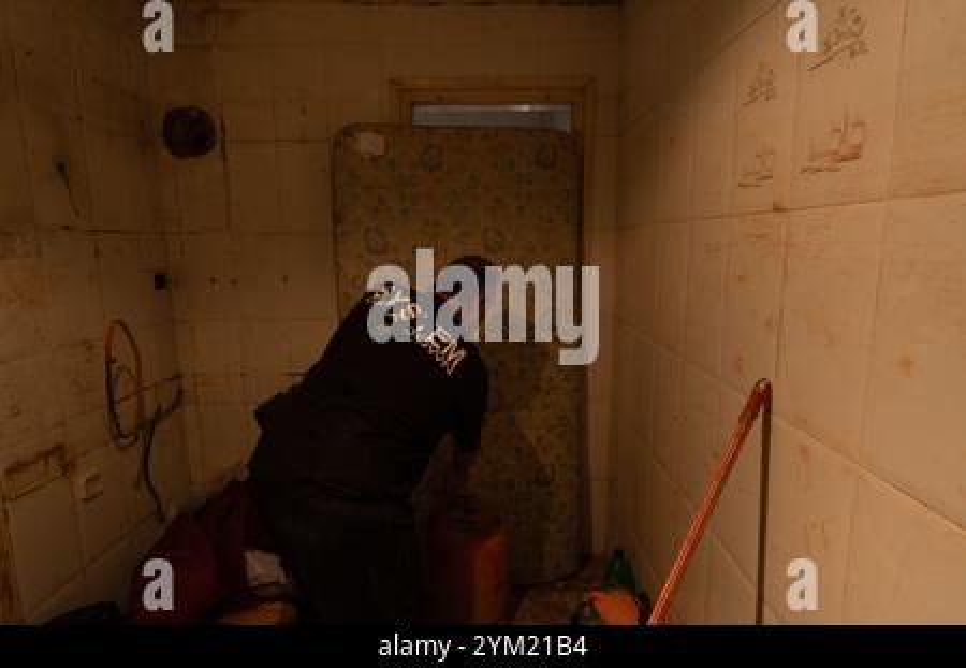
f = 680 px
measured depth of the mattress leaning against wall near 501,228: 2.82m
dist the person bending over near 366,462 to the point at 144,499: 1.18m
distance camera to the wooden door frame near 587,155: 2.90m
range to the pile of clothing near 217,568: 2.41m
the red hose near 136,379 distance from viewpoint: 2.68m
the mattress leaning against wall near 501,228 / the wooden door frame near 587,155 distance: 0.50m
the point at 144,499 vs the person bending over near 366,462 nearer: the person bending over near 366,462
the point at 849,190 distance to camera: 1.29m
